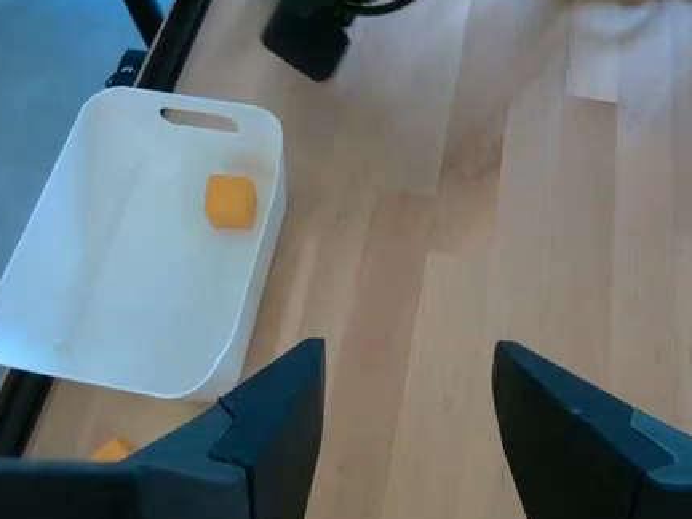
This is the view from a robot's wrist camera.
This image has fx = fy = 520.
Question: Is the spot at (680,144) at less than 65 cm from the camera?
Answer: yep

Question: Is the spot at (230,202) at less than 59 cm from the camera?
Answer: yep

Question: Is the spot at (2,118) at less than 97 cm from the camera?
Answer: nope

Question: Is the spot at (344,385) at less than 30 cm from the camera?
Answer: nope

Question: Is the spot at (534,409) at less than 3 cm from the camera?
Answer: nope

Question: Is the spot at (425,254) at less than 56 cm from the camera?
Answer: yep

